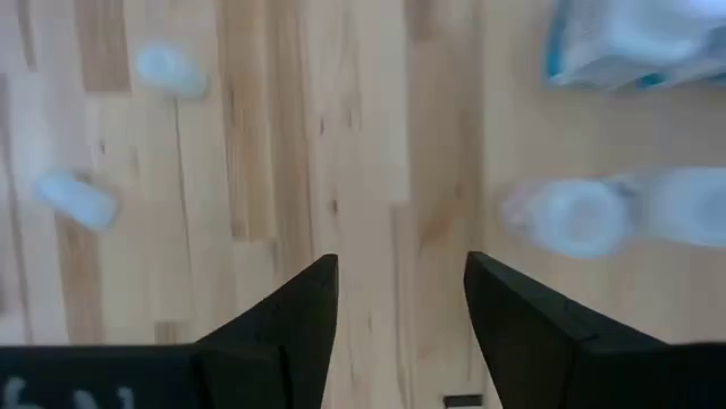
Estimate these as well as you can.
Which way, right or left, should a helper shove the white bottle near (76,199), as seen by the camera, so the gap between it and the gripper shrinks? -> right
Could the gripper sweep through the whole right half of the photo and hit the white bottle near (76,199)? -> no
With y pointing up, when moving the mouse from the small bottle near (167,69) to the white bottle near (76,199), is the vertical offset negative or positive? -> negative
